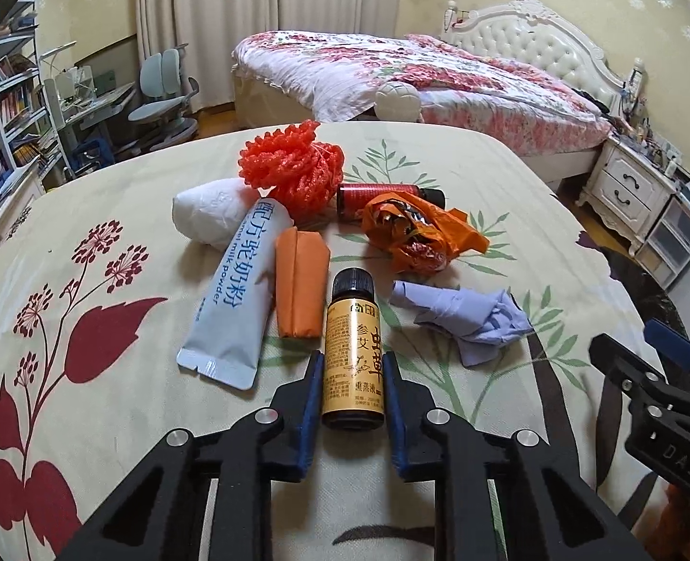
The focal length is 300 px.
At which pixel can you see a folded orange packet, and how far away, in metres?
Answer:
[302, 288], 0.133 metres
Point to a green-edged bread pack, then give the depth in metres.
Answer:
I can't spot any green-edged bread pack.
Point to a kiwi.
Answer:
I don't see the kiwi anywhere in the frame.
i need the depth for the desk seen at [114, 410]
Answer:
Looks like 0.102 metres.
Give the pixel coordinates of a long white milk powder pouch.
Answer:
[239, 296]
